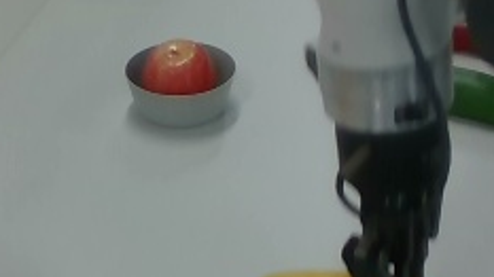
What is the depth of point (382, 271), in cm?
91.3
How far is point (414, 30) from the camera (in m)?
0.831
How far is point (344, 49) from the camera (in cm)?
84.8
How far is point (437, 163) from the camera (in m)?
0.897
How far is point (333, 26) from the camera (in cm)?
85.0
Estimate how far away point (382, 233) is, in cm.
91.8
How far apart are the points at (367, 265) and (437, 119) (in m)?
0.112
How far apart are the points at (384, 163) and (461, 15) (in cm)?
11.1
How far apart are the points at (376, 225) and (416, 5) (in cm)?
16.7
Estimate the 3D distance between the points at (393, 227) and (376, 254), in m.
0.033
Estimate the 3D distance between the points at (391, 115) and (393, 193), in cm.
6.6
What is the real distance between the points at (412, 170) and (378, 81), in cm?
7.7
